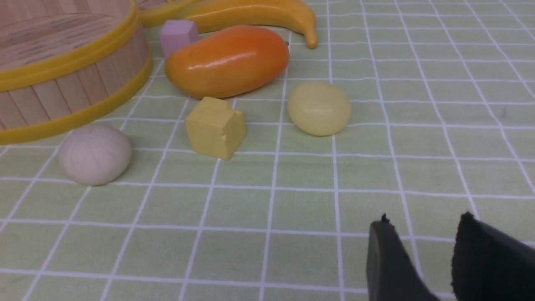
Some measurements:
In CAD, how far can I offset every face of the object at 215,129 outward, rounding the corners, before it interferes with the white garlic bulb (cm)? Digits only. 4.4
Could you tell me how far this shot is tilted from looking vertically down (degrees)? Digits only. 48
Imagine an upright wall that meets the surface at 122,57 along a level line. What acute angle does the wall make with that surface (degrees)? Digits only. 3
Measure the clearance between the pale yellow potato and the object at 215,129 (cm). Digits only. 3.9
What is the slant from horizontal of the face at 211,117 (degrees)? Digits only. 3
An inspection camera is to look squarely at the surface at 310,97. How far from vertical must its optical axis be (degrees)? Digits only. 27
